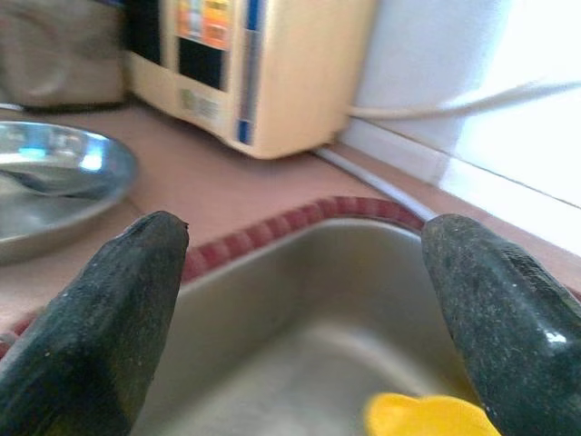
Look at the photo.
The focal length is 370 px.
Does the gap between the lens and the point at (x=520, y=328) exceed 5 centimeters? Return a boolean. -> true
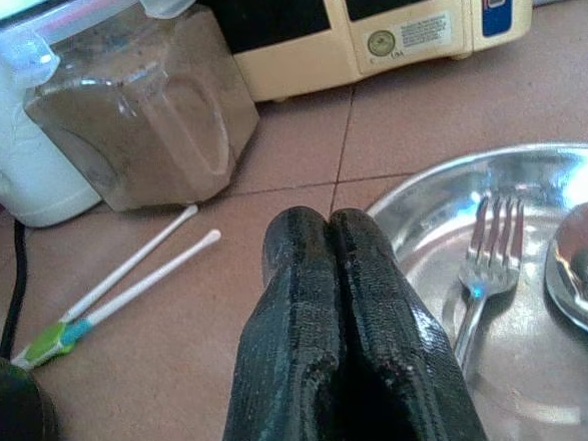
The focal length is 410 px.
Does the gap between the lens and the point at (x=31, y=134) exceed 60 centimeters? Return a boolean. -> false
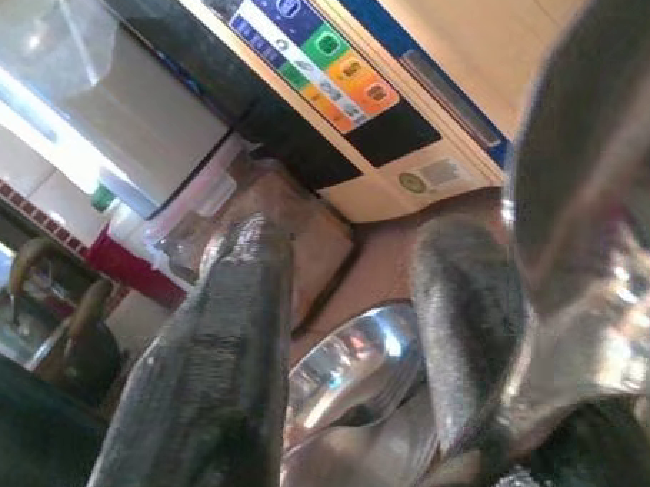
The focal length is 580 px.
Does the gap between the lens and the point at (x=339, y=46) exceed 40 centimeters? Return a boolean. -> false
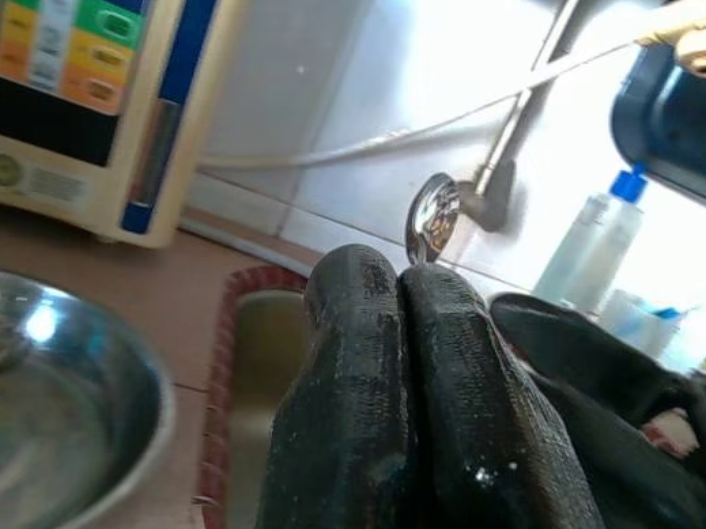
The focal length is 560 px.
Does the gap between the lens and the point at (x=7, y=410) exceed 10 centimeters? Return a boolean. -> true
